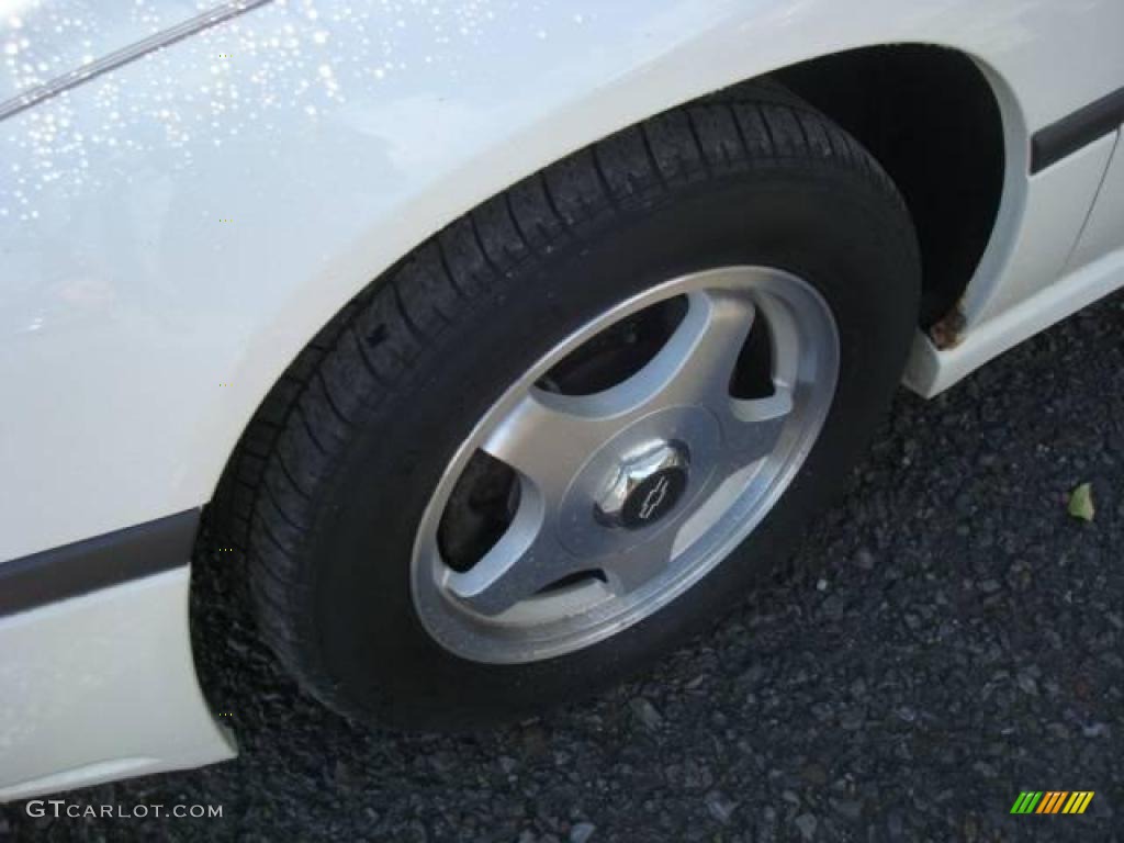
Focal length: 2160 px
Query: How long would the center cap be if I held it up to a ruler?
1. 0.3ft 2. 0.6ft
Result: 1
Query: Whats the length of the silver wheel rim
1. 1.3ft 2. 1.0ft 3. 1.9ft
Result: 1
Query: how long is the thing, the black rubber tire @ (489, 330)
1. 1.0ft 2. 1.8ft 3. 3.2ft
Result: 2
